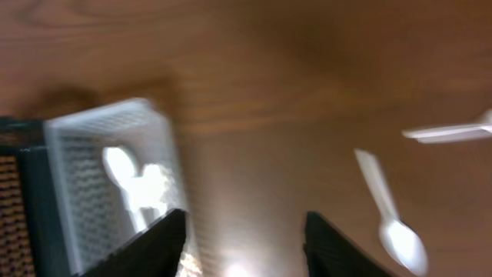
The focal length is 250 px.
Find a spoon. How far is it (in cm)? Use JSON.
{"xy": [402, 242], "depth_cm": 34.8}
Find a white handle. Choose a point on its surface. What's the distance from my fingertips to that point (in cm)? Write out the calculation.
Where the fingertips would meet: at (243, 229), depth: about 9.5 cm
White handle: at (373, 174), depth: about 35.8 cm
Ahead = object depth - fingertip depth = 35.8 - 9.5 = 26.3 cm
Right of the fingertips: about 18.7 cm
Down from the fingertips: about 1.8 cm
Distance = sqrt(ahead^2 + right^2 + down^2) = sqrt(26.3^2 + 18.7^2 + 1.8^2) = 32.3 cm
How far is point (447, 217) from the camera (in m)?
0.349
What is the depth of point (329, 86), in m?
0.370
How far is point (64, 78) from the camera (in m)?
0.394
